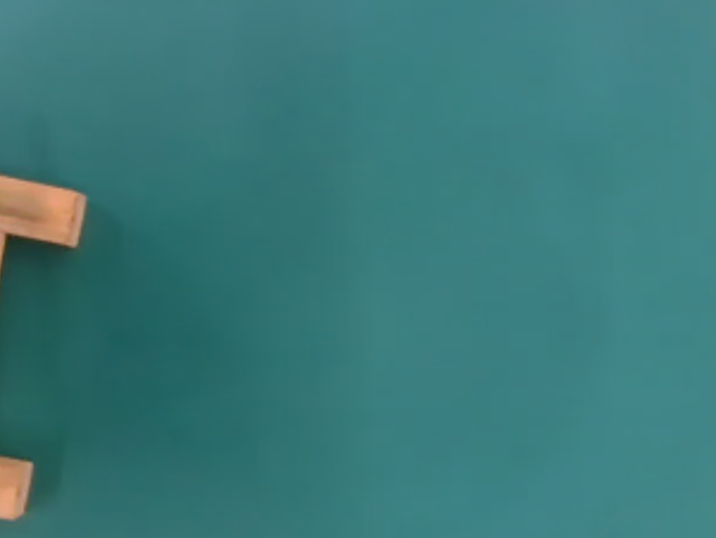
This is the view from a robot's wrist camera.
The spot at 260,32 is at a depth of 454 mm.
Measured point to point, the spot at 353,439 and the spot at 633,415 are 119 mm apart.
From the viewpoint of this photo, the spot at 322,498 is 446 mm away.
